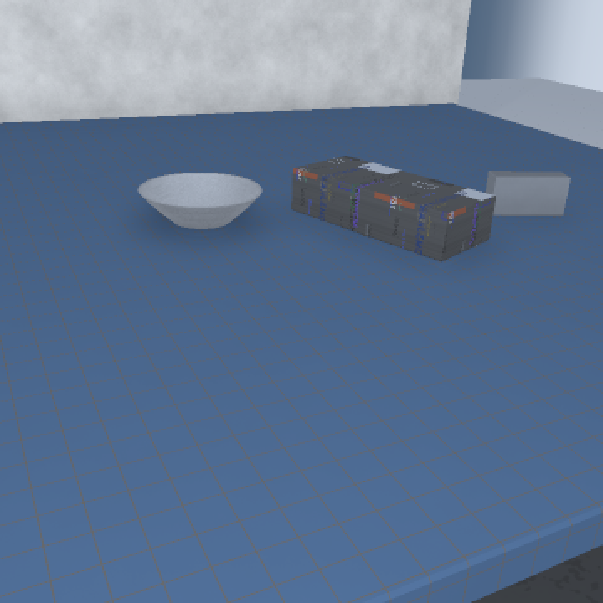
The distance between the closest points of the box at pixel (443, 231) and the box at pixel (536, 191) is 2.5 in.
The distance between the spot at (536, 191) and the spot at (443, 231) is 7.1 in.
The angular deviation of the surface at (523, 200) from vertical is 0 degrees.
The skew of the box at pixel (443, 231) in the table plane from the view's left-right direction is 44 degrees.
